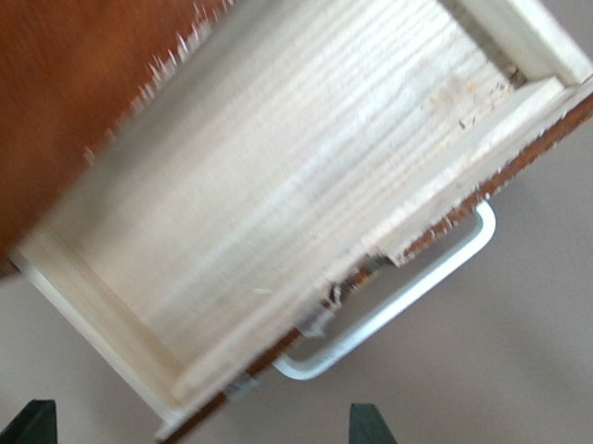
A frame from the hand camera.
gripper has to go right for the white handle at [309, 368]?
Yes.

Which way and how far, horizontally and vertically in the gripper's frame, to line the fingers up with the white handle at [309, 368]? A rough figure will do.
Right by 0.06 meters / down by 0.04 meters.

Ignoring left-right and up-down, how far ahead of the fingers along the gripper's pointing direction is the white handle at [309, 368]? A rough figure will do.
0.16 meters.

